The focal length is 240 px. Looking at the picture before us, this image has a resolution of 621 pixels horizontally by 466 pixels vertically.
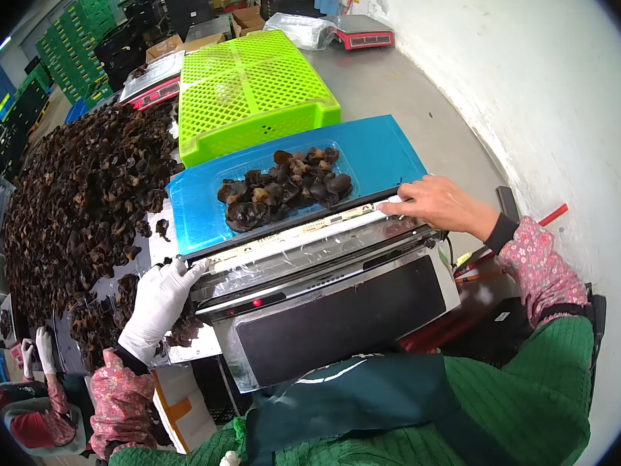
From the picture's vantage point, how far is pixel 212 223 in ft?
1.250

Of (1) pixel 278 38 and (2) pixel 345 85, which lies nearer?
(1) pixel 278 38

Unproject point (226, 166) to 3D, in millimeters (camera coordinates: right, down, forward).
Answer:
(-157, -125, 416)

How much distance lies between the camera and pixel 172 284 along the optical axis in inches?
11.42

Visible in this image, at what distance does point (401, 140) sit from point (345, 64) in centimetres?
62.4

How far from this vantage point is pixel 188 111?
1.564 ft

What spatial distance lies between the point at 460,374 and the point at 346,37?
1155 millimetres

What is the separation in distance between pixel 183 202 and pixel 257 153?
167 millimetres

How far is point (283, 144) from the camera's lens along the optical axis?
44.3cm

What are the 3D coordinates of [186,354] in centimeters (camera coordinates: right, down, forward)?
(-28.9, 28.2, 45.0)

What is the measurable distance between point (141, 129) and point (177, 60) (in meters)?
0.378

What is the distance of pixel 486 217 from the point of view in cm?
28.3

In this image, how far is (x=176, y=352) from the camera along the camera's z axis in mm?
447

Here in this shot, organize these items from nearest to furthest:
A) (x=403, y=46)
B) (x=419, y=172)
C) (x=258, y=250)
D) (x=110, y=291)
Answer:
1. (x=258, y=250)
2. (x=419, y=172)
3. (x=110, y=291)
4. (x=403, y=46)

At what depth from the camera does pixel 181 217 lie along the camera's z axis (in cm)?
38.9

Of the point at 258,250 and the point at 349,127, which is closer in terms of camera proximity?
the point at 258,250

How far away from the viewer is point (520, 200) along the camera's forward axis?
23.78 inches

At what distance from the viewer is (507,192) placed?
617 millimetres

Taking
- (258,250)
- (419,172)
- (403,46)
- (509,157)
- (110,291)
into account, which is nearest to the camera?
(258,250)

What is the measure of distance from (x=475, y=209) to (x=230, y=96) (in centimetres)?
57.0

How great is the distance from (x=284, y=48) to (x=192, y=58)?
1.053ft

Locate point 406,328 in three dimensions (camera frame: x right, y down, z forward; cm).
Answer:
(18.9, 18.7, 41.6)

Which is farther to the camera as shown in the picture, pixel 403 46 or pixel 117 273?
pixel 403 46
